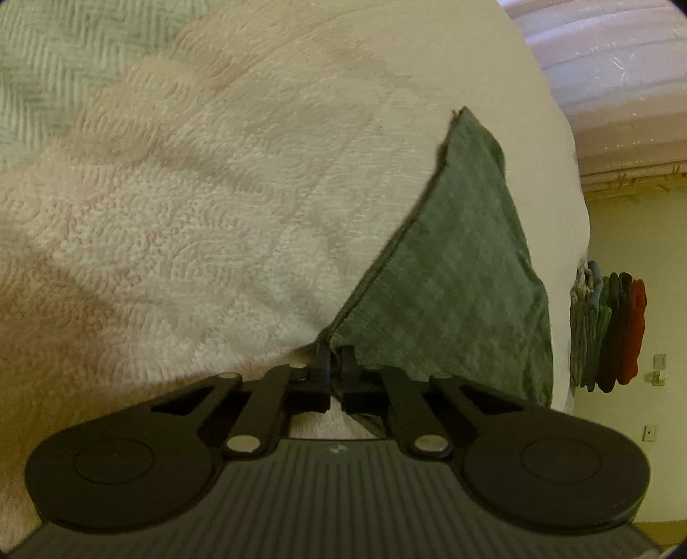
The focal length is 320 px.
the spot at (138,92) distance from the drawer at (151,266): No drawer visible
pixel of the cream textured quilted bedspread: (206,224)
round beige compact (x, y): Round beige compact not found
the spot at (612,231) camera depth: 57 in
